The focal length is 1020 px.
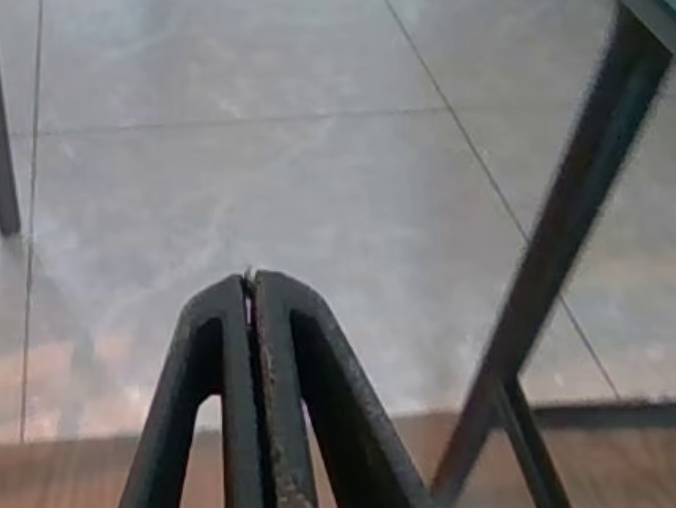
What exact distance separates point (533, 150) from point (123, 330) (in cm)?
66.4

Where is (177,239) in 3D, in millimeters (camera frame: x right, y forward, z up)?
(-203, 1251, 18)

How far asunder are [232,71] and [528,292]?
96.3 cm

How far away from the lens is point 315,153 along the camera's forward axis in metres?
1.438

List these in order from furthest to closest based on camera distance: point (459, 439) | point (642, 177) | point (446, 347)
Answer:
point (642, 177), point (446, 347), point (459, 439)

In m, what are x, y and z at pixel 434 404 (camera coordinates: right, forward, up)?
(0.094, 1.056, -0.155)

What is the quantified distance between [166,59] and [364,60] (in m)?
0.318

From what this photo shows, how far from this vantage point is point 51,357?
41.85 inches

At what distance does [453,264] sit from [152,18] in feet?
2.653

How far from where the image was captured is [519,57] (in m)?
1.713

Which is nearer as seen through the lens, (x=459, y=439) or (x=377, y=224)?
(x=459, y=439)

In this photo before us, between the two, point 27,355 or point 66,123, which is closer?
point 27,355

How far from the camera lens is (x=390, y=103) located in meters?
1.568

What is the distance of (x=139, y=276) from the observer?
1187 mm

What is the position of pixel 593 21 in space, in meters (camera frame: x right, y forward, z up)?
(0.418, 1.835, 0.388)

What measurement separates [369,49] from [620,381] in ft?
2.622

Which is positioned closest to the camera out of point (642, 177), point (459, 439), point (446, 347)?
point (459, 439)

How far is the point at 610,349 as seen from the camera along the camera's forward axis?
1148mm

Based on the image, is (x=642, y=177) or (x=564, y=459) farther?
(x=642, y=177)

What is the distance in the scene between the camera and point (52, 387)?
3.371 ft

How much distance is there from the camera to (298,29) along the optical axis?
5.767 ft

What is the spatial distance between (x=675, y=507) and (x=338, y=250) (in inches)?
18.92

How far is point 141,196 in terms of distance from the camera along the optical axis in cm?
132.4
